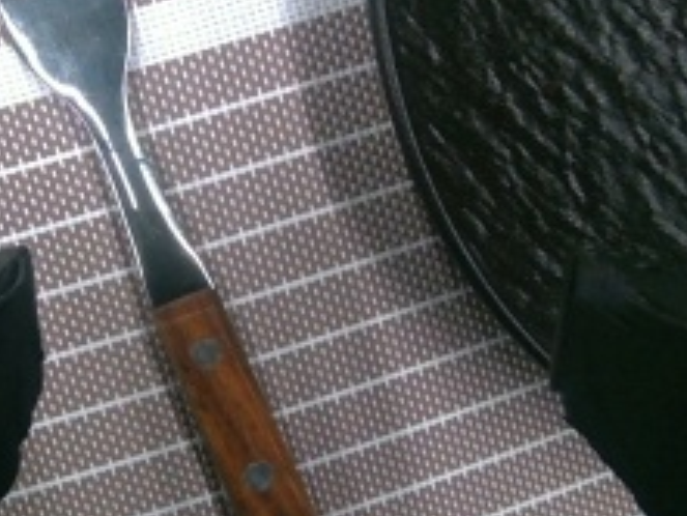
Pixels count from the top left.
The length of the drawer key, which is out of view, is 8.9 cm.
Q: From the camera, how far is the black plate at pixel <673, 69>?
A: It's roughly 14.5 cm from the lens.
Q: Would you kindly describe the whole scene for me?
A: A metal utensil with a riveted wooden handle lies on a woven mat with pale stripes. To its right is part of a round, dark plate with a rough, textured surface. Black gripper fingers show at the left and right edges of the view.
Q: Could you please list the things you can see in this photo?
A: I can see a metal utensil with a wooden handle, a dark textured plate, a striped woven mat and the black fingers of a gripper.
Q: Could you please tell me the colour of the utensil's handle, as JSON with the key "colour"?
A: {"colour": "brown"}
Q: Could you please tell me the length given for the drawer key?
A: The length given for the drawer key is 8.9 cm.
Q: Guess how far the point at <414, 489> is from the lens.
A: Approximately 15.6 cm.
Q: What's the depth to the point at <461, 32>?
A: 12.5 cm, roughly.
